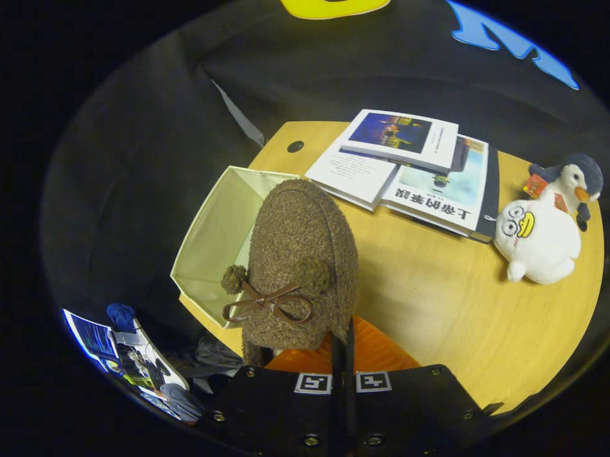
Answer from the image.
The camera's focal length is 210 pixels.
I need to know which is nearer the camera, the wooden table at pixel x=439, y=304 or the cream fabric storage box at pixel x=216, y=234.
The wooden table, by the look of it.

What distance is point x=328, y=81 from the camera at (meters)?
0.494 m, roughly.

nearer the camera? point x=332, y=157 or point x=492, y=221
Looks like point x=492, y=221.

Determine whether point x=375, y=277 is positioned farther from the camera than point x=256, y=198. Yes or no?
no

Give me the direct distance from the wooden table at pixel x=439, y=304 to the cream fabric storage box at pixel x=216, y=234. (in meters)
Straight line: 0.476 m.

